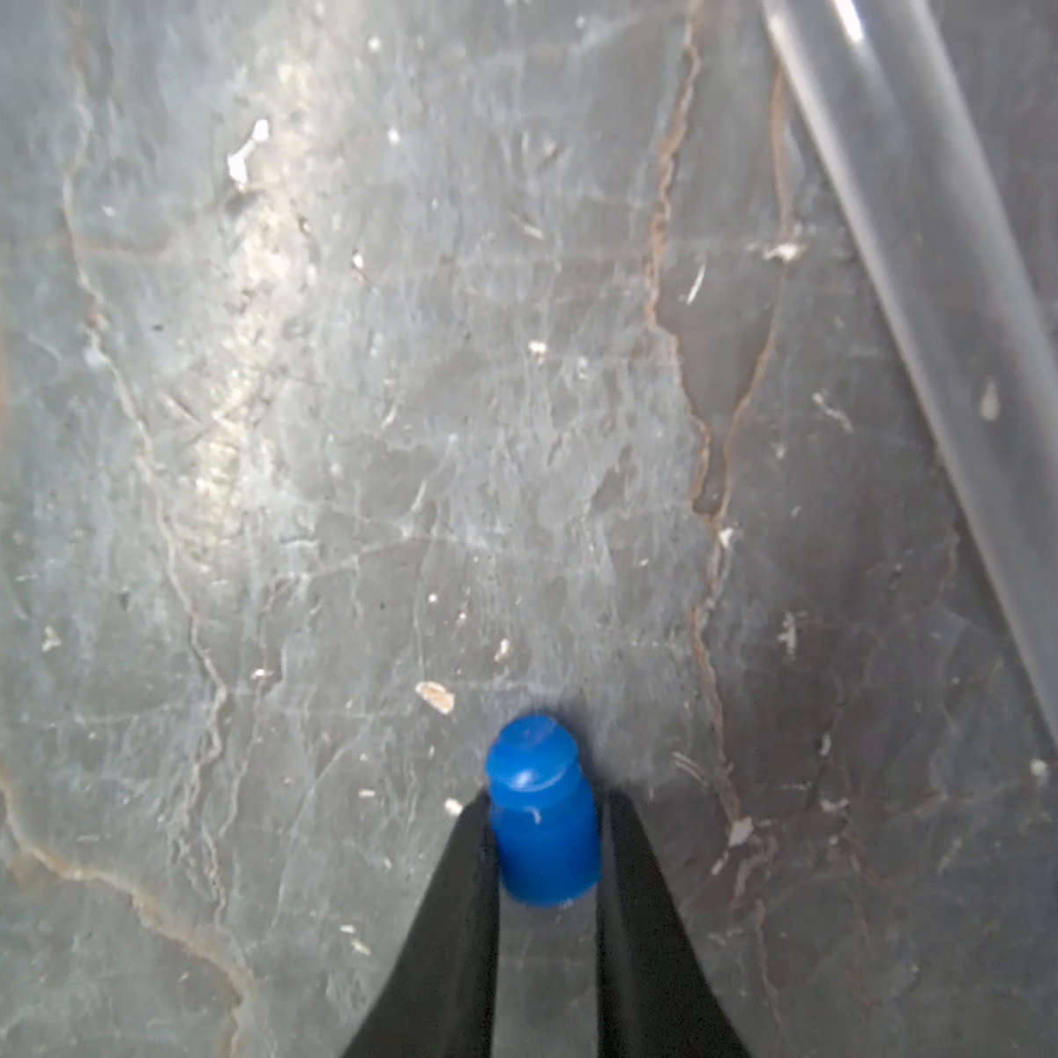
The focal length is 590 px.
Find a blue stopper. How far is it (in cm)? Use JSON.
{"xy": [540, 791], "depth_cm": 8.7}
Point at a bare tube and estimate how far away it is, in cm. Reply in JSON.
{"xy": [863, 53], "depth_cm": 7.4}
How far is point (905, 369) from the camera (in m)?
0.082
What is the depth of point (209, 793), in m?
0.098
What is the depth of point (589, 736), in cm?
9.5
